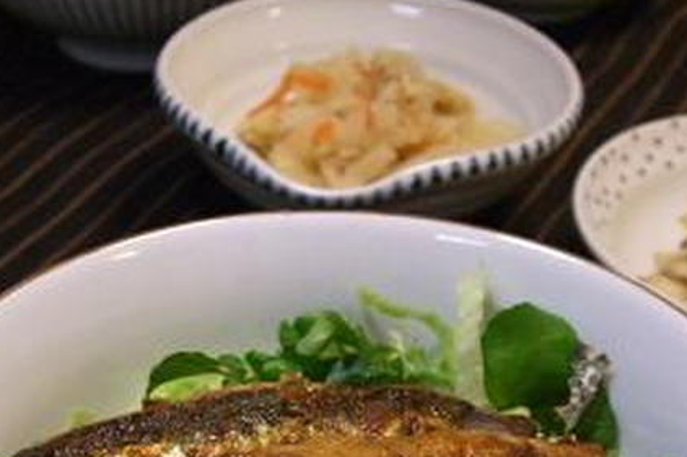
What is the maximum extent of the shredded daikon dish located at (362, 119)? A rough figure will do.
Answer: 7 cm
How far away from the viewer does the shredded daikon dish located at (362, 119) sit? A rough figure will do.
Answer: 52 cm
